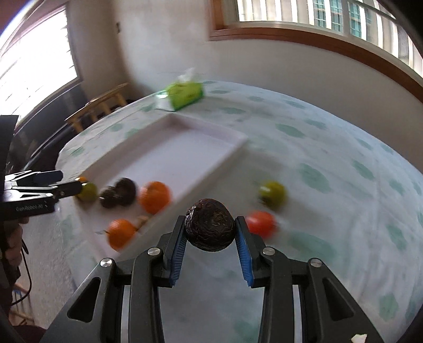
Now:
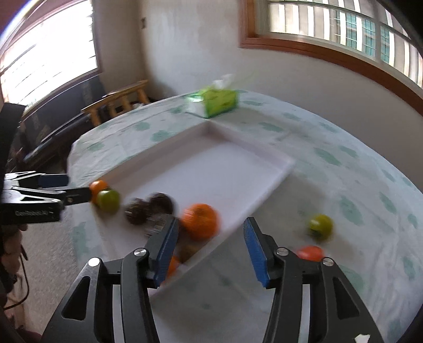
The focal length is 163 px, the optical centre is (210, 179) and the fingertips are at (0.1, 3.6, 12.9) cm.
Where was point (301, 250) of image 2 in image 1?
[250, 216]
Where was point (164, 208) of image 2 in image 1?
[127, 189]
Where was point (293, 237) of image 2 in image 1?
[245, 206]
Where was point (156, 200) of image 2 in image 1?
[120, 183]
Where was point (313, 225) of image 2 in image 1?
[263, 192]
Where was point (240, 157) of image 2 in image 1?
[198, 140]
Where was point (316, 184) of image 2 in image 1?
[274, 155]
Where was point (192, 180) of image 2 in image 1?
[154, 166]
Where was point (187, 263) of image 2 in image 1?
[140, 230]
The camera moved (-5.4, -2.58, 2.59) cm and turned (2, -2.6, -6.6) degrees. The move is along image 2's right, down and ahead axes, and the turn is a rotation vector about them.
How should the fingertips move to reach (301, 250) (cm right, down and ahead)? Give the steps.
Same point in image 1: (250, 216)
Lens distortion: too large to triangulate
Estimated depth ≈ 14.6 cm
Right of the camera ≈ 10.0 cm
Down from the camera ≈ 7.8 cm
From the fingertips = (right, down, depth) - fingertips = (10.0, 7.8, 14.6) - (0.1, 3.6, 12.9) = (9.9, 4.2, 1.7) cm
Between the fingers? no
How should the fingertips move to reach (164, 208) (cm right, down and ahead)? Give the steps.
Same point in image 1: (127, 189)
Lens distortion: too large to triangulate
Estimated depth ≈ 18.3 cm
Right of the camera ≈ -5.4 cm
Down from the camera ≈ 3.3 cm
From the fingertips = (right, down, depth) - fingertips = (-5.4, 3.3, 18.3) - (0.1, 3.6, 12.9) = (-5.5, -0.3, 5.4) cm
Between the fingers? no
